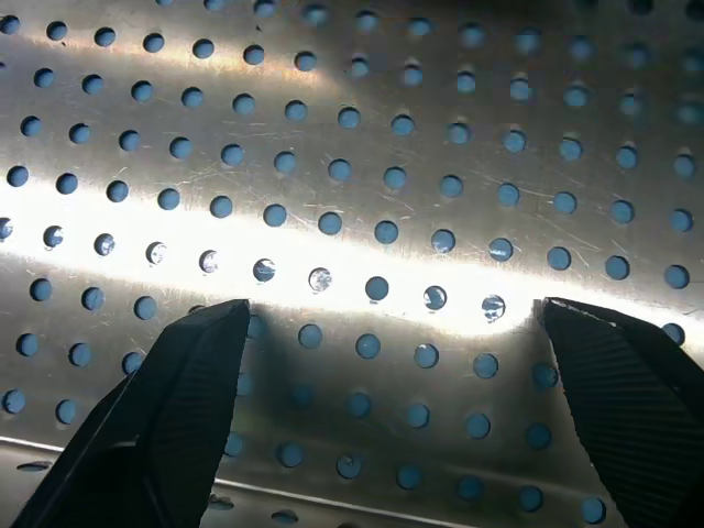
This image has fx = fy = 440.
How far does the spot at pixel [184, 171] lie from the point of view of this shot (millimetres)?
Approx. 117 mm.
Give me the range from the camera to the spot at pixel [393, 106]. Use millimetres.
Approx. 119 mm.
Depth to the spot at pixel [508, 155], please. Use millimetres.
Approx. 116 mm.
